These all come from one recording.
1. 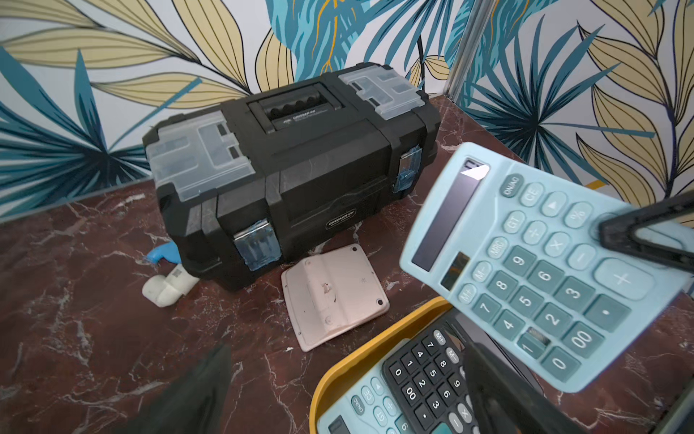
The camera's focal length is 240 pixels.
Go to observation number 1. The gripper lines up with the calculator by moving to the right.
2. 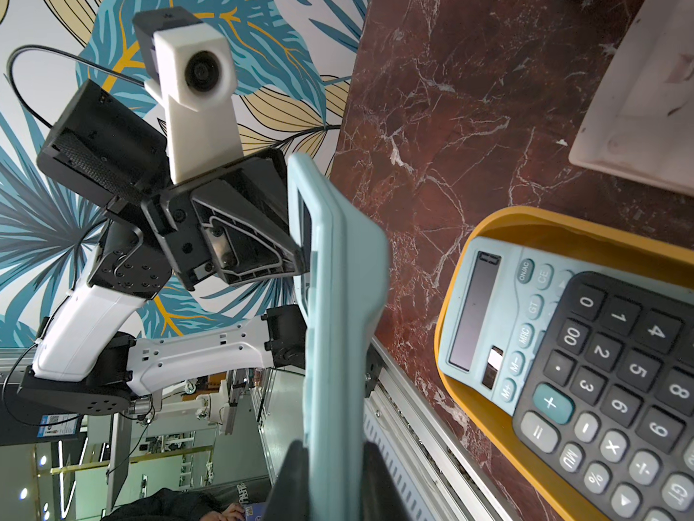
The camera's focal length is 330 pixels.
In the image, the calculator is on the right.
